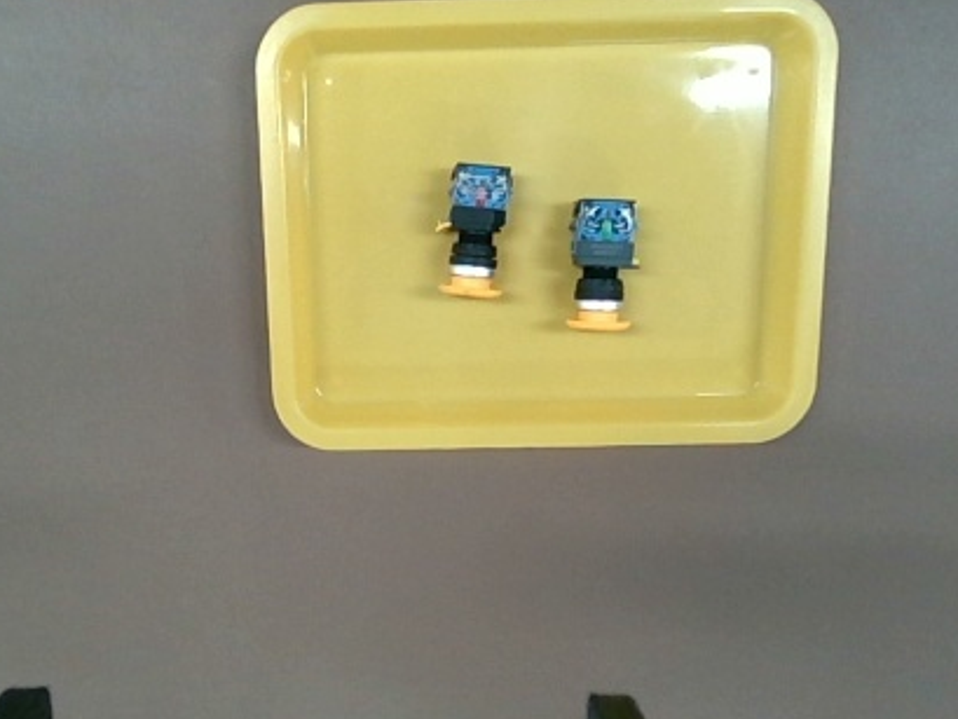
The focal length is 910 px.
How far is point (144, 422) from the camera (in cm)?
59.8
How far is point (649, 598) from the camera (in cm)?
60.6
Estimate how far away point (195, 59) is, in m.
0.55
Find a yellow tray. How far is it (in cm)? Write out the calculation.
Pixel: (687, 101)
Edges: (265, 226), (825, 214)
Apparent size = sqrt((825 - 265)^2 + (226 - 214)^2) = 560 px
Actual size ≈ 33.0 cm
Distance = focal length * actual size / apparent size = 910 * 33.0 / 560 = 53.6 cm
